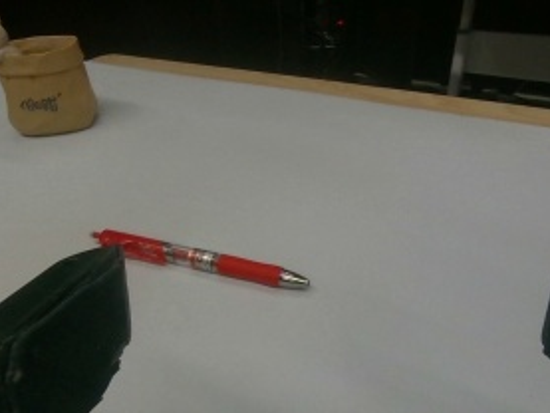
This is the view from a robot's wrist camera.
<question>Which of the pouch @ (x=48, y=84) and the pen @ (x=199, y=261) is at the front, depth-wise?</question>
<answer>The pen.</answer>
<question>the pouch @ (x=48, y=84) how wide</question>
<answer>74mm.</answer>
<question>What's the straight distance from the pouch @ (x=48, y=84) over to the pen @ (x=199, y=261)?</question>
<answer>272mm.</answer>
